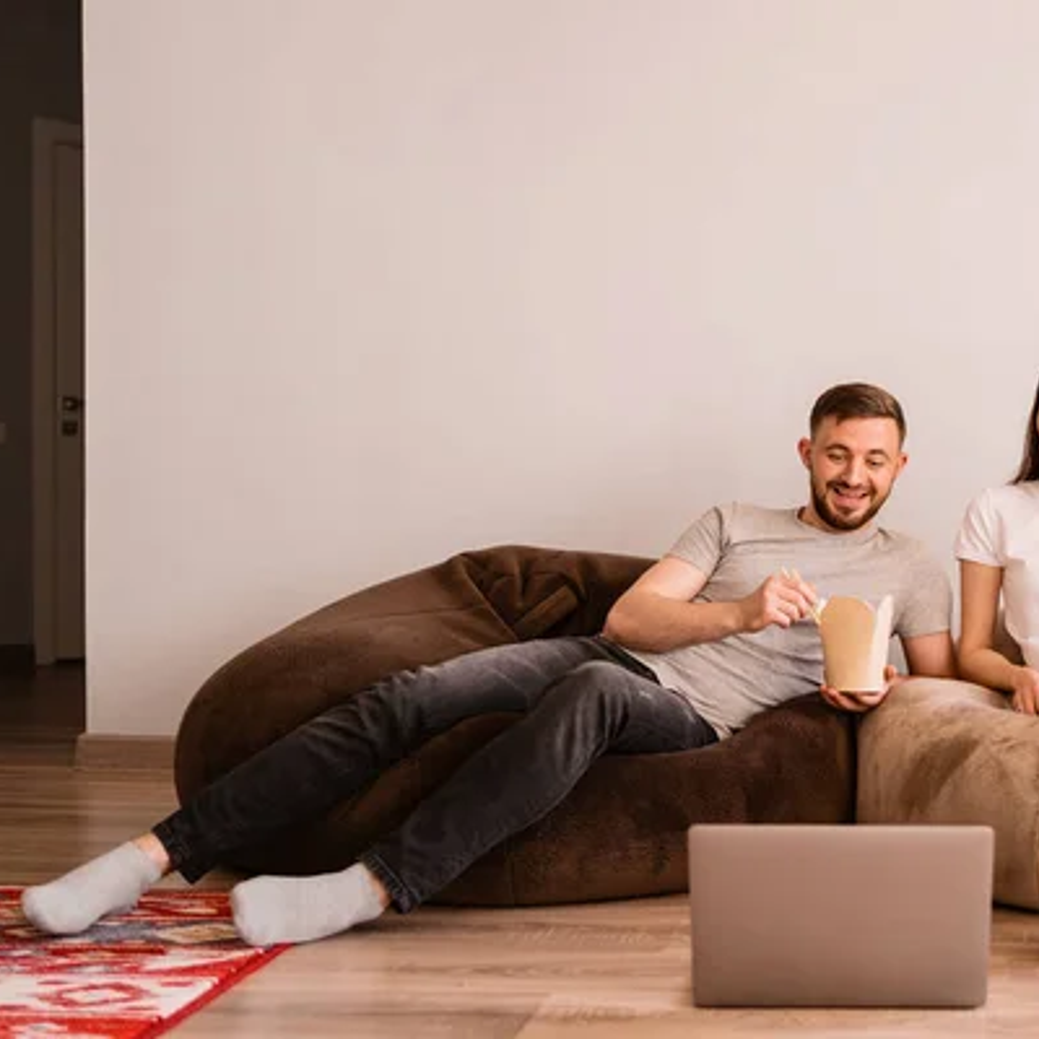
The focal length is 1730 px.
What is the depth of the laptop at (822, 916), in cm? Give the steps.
Endpoints: (689, 916), (992, 916)
Real size ≈ 35.4 cm
Size in pixels = 992 - 689 = 303 px
Distance from the camera = focal length · real size / size in pixels = 1730 · 35.4 / 303 = 202.1 cm
